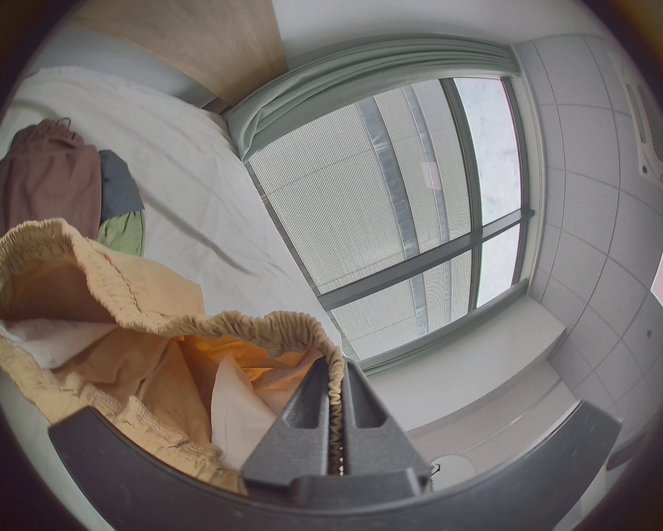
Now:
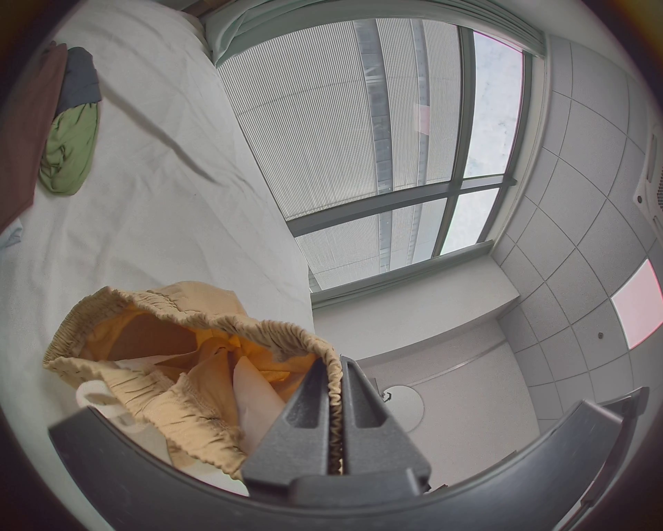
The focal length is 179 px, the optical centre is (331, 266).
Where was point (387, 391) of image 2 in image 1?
[436, 462]
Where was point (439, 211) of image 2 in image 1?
[467, 262]
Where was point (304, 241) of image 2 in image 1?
[339, 310]
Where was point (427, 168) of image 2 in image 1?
[447, 221]
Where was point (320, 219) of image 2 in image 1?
[352, 289]
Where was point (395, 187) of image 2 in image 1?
[420, 244]
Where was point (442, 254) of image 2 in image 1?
[479, 306]
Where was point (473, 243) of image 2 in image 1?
[509, 286]
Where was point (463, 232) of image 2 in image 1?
[498, 274]
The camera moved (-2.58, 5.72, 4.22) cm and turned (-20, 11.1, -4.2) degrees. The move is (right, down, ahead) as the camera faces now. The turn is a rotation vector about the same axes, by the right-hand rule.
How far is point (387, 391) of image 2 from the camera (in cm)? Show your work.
Same point in image 1: (436, 462)
Lens distortion: too large to triangulate
Estimated depth ≈ 210.7 cm
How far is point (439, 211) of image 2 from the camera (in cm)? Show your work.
Same point in image 1: (467, 262)
Lens distortion: too large to triangulate
Estimated depth ≈ 167.1 cm
